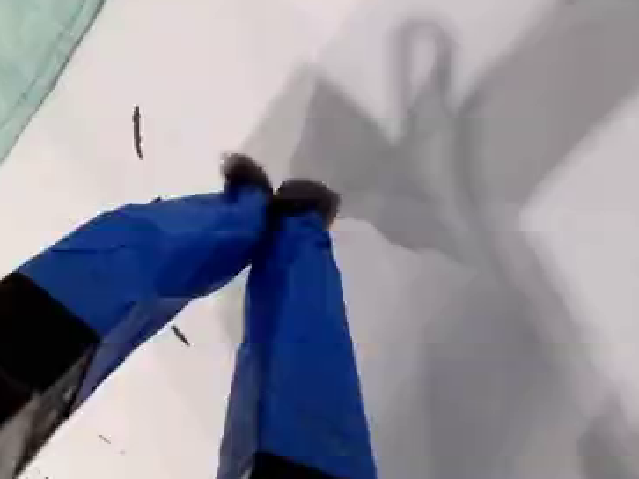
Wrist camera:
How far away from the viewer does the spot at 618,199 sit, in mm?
139 millimeters.
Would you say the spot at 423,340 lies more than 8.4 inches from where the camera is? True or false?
False.
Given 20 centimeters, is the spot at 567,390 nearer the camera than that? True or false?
True.
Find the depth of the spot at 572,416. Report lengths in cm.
15.5 centimeters.
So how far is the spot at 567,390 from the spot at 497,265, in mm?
25 millimeters.
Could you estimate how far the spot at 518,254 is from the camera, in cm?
15.1 centimeters.
